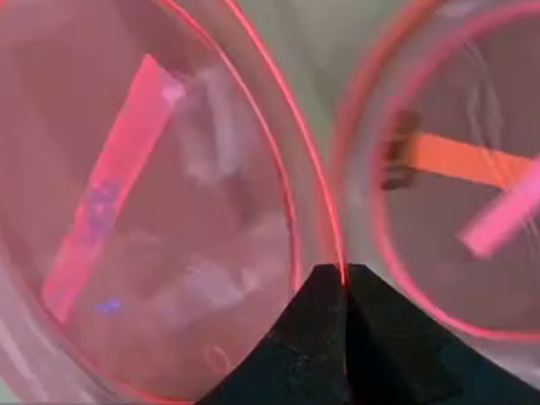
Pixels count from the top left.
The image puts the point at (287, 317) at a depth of 8 centimeters.
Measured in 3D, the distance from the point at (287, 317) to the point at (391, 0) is 28 centimeters.
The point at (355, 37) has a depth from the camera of 32 centimeters.
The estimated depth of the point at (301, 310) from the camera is 8 centimeters.
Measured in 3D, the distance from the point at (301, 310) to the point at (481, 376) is 3 centimeters.
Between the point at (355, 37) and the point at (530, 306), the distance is 18 centimeters.
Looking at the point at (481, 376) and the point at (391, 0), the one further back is the point at (391, 0).
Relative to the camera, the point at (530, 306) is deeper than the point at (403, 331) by 14 centimeters.
